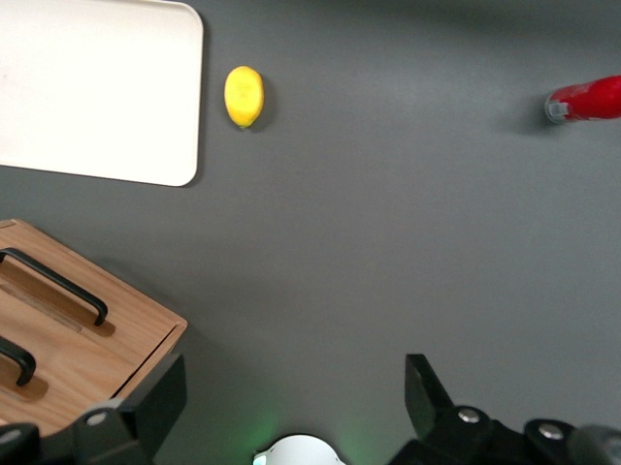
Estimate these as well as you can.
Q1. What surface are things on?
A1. A plain grey surface

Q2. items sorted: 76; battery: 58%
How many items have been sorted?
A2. 76 items

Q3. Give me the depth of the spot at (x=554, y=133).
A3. 57.7 centimetres

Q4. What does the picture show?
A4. A robot's view of a grey surface with a white tray, a yellow lemon-like object, a red cylindrical object, and a wooden box with black handles.

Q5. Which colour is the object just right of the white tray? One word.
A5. Yellow

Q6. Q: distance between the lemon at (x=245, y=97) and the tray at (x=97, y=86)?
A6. 24.3 centimetres

